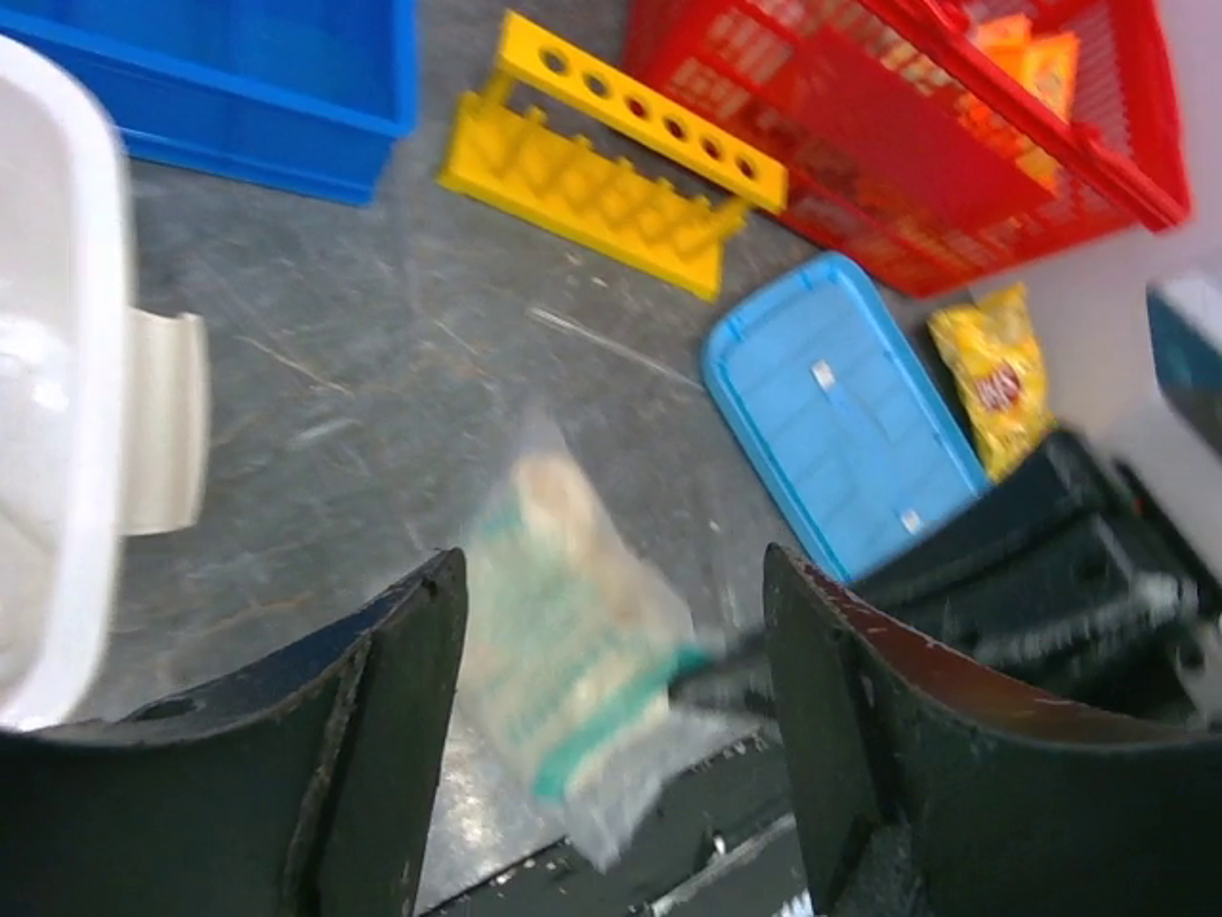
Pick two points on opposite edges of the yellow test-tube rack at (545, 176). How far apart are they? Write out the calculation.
Real size ≈ 11.5 cm
Edge pixels: (574, 240), (655, 92)
Size in pixels = √((655 − 574)² + (240 − 92)²) = 169 px
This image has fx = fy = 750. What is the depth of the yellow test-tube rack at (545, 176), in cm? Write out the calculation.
Depth = focal length × real size ÷ size in pixels = 750 × 11.5 ÷ 169 = 51.0 cm
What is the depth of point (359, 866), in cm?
8.6
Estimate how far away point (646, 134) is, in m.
0.503
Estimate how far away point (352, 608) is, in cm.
41.9
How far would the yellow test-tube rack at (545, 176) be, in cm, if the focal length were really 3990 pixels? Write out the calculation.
Depth = focal length × real size ÷ size in pixels = 3990 × 11.5 ÷ 169 = 271.5 cm
